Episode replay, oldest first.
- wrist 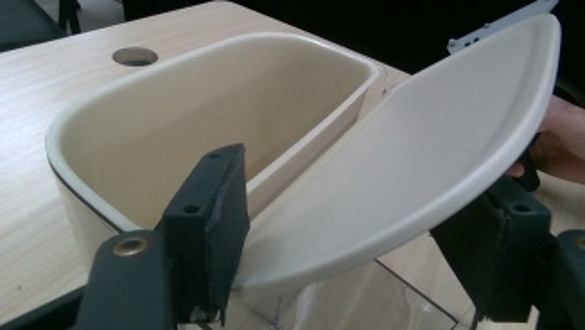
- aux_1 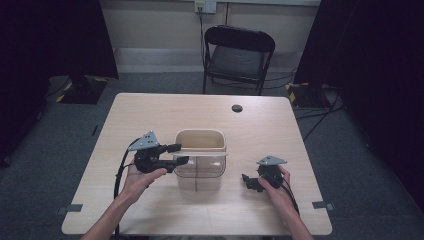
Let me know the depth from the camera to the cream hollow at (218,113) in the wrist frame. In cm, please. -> Approximately 21.0 centimeters
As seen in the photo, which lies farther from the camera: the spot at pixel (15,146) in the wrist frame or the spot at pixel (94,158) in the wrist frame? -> The spot at pixel (15,146) in the wrist frame
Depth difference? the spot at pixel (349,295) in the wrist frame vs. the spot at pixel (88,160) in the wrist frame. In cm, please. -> Approximately 11.3 centimeters
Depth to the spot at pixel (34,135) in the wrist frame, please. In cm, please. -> Approximately 32.8 centimeters
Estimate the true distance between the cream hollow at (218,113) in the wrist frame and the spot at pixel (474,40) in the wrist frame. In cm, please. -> Approximately 21.3 centimeters
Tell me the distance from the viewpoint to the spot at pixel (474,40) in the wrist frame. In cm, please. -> Approximately 29.6 centimeters
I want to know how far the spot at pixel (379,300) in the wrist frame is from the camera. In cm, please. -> Approximately 26.1 centimeters
